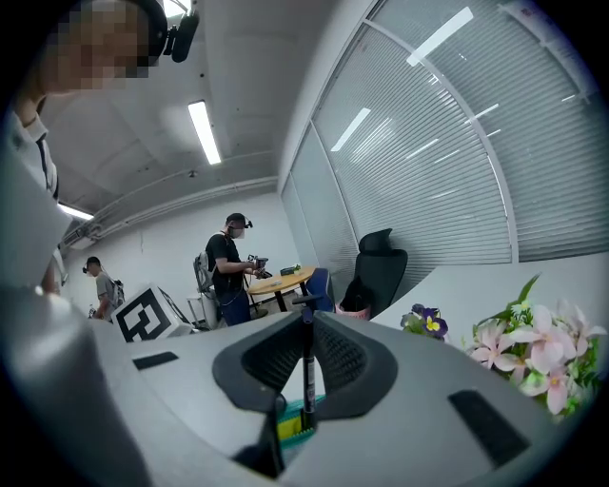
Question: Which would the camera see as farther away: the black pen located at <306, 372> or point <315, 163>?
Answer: Point <315, 163> lies farther out.

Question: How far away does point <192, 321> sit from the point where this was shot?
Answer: I'd estimate 249.6 centimeters.

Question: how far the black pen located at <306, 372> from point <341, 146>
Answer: Close to 141.9 centimeters.

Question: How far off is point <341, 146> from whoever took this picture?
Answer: 111.2 centimeters or so.

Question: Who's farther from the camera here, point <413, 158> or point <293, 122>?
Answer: Point <293, 122> is the more distant one.

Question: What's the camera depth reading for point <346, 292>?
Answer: 91.3 centimeters.

